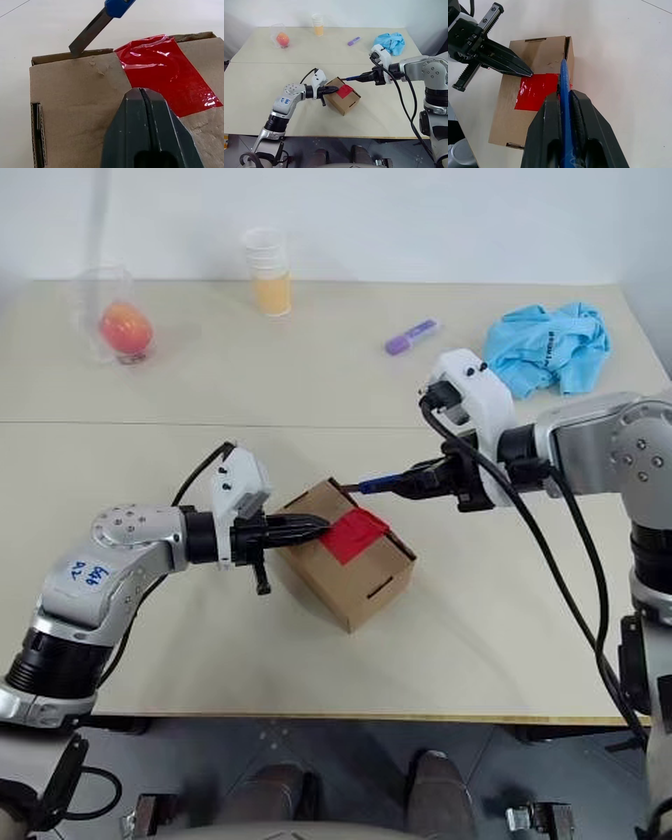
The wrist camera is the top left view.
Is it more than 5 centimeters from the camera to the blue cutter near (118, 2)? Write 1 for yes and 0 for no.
1
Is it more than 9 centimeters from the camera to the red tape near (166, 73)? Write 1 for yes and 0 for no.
1
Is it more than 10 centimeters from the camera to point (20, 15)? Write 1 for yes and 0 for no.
1
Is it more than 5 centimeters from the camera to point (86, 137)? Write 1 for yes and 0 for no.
1
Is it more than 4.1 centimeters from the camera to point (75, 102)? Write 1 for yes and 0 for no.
1
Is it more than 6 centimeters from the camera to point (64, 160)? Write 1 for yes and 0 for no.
1
